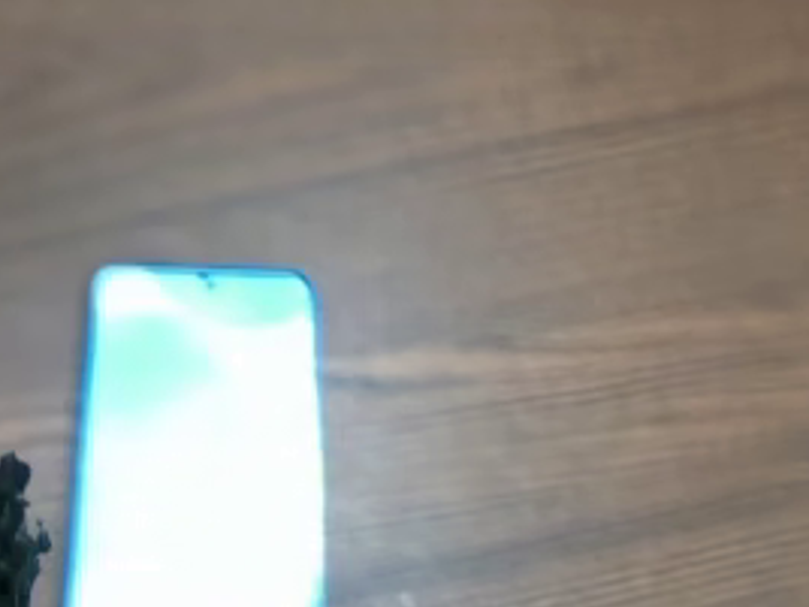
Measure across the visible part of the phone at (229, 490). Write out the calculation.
True size ≈ 7.5 cm
Edges: (76, 490), (321, 490)
Apparent size = 321 − 76 = 245 px
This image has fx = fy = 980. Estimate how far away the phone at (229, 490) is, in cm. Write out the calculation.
Distance from the camera = focal length × true size / apparent size = 980 × 7.5 / 245 = 30.0 cm
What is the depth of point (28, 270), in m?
0.328
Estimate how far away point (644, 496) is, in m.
0.370
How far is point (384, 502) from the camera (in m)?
0.335
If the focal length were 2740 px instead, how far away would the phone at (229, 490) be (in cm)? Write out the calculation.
Distance from the camera = focal length × true size / apparent size = 2740 × 7.5 / 245 = 83.9 cm
